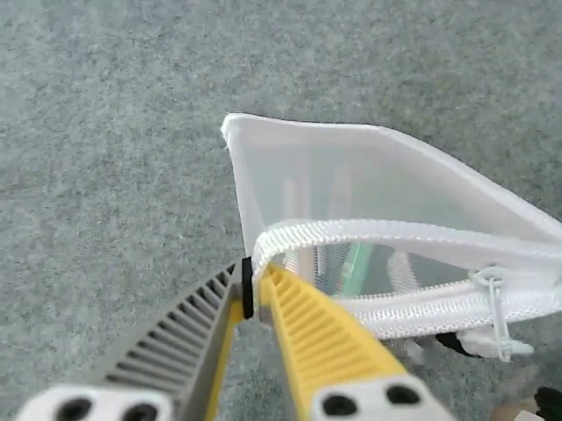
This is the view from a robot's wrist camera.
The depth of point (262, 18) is 34.1 centimetres.
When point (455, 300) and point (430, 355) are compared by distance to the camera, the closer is point (455, 300).
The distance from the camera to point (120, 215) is 30.1 centimetres.
